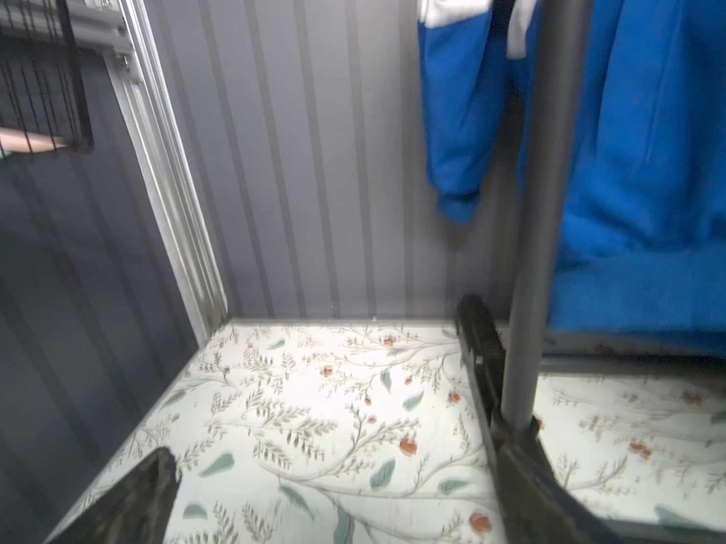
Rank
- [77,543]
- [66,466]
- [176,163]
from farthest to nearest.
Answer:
[176,163], [66,466], [77,543]

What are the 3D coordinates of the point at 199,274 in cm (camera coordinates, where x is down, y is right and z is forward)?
(0.3, -25.4, 48.3)

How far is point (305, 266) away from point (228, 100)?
230 millimetres

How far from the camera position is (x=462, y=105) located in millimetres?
269

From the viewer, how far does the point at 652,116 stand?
184mm

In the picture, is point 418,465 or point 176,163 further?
point 176,163

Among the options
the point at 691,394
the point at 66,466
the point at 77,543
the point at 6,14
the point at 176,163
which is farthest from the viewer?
the point at 176,163

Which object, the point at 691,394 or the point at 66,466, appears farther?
the point at 691,394

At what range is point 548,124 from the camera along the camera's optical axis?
176mm

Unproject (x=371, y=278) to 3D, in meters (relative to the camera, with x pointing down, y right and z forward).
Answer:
(0.010, 0.009, 0.484)

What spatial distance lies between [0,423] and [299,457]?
0.829 feet

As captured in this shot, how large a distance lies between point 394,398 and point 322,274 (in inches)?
8.23

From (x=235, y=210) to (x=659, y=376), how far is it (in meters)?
0.521

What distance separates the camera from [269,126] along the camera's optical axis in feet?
1.342

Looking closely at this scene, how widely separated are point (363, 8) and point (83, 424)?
504mm

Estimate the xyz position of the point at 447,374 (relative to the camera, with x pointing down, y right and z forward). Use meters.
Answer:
(0.106, 0.091, 0.372)

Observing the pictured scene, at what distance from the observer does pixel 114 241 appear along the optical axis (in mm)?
360

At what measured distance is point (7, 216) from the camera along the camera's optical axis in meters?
0.255

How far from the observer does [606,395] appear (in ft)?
1.107

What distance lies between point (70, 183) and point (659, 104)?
469mm

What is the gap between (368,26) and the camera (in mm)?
356

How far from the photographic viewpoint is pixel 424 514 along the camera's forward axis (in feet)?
0.815

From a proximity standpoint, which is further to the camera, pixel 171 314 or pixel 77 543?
pixel 171 314
